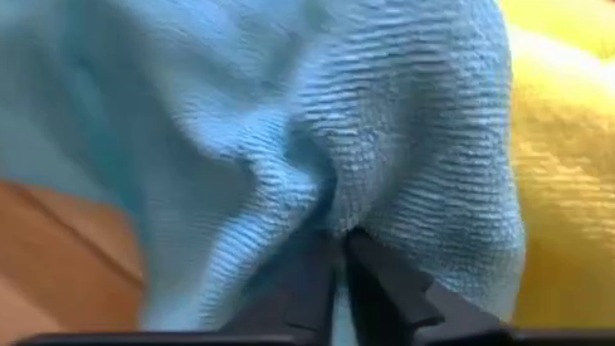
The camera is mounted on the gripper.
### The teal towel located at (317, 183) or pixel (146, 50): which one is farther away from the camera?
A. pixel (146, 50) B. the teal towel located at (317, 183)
A.

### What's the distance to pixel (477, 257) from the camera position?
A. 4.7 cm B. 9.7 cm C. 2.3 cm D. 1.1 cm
B.

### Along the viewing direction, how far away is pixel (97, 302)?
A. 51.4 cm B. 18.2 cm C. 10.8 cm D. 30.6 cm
B.

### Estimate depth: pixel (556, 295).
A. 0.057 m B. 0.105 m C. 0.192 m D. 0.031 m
B.

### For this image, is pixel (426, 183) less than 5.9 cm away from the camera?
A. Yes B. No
B.

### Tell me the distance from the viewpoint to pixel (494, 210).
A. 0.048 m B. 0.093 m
B.

